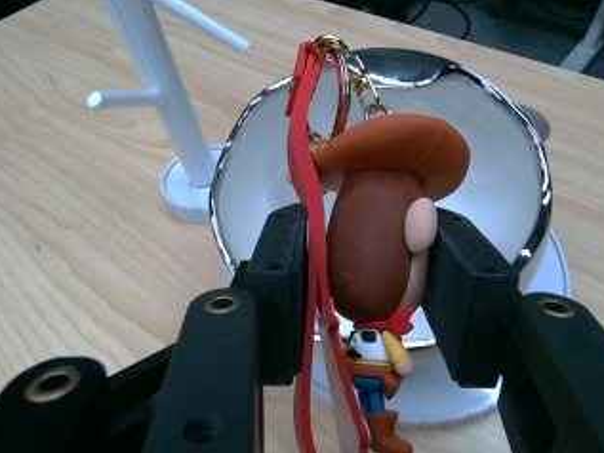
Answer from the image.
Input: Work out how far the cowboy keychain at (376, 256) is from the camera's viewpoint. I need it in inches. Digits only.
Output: 3
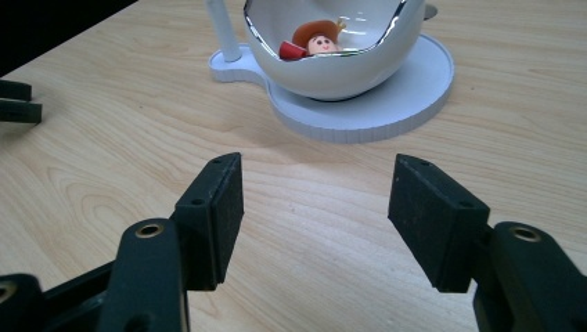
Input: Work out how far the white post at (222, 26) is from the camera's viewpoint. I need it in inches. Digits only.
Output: 12
